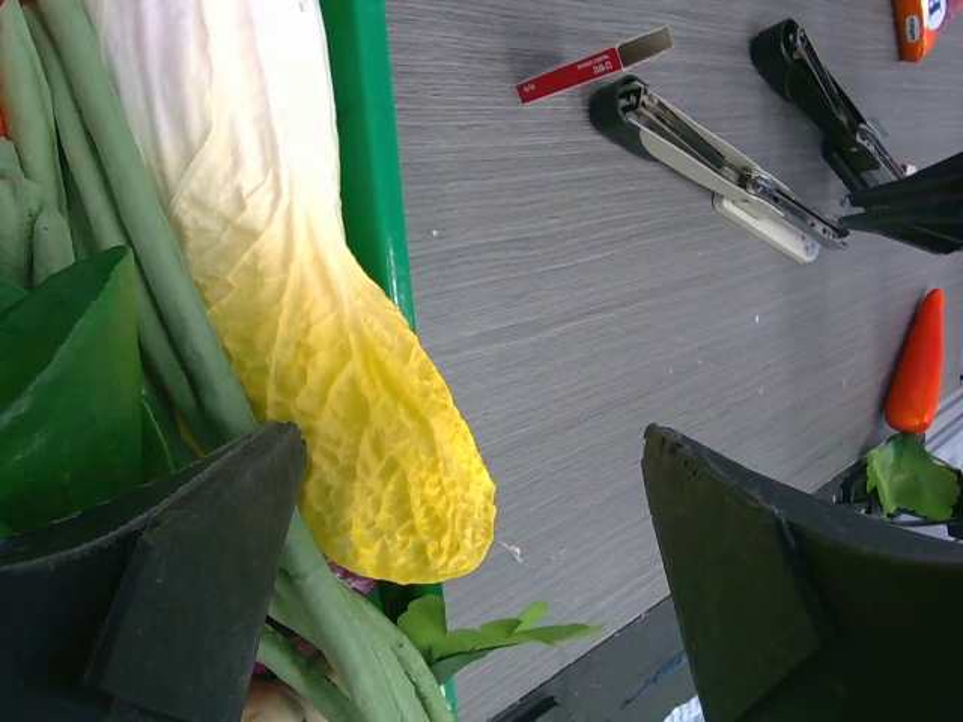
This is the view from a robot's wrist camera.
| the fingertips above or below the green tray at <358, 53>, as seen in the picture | Below |
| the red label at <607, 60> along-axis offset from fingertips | 18.7 centimetres |
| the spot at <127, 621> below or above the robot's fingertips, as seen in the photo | Below |
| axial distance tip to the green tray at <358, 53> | 12.2 centimetres |
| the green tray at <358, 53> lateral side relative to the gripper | Left |
